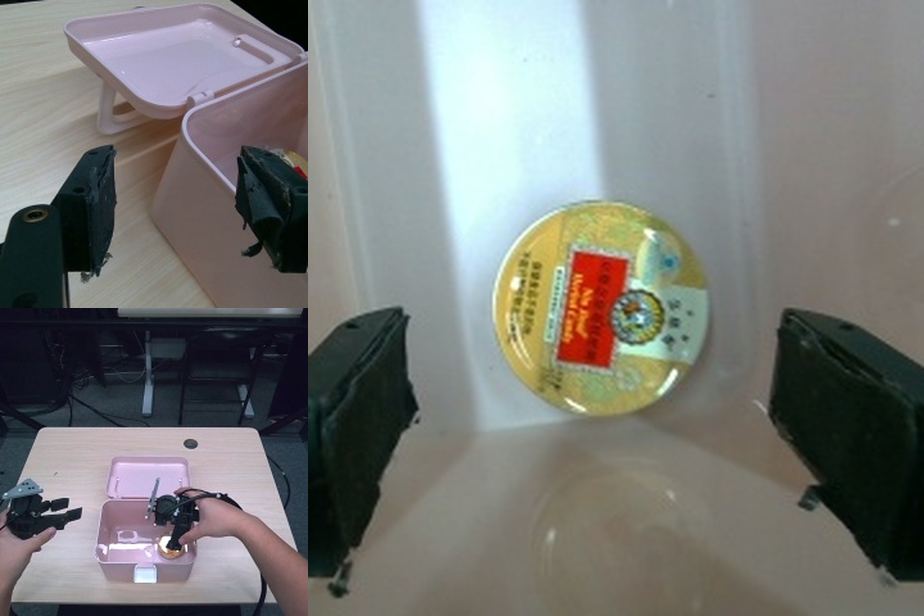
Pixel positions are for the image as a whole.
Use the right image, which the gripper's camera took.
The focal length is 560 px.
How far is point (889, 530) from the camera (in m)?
0.06
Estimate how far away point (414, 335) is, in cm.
20.1
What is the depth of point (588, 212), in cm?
17.5
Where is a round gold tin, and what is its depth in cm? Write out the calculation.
Pixel: (602, 309)
Opposite edges: (507, 262), (695, 356)
Apparent size = sqrt((695 - 507)^2 + (356 - 262)^2) = 210 px
Real size ≈ 6.8 cm
Depth = focal length * real size / apparent size = 560 * 6.8 / 210 = 18.1 cm
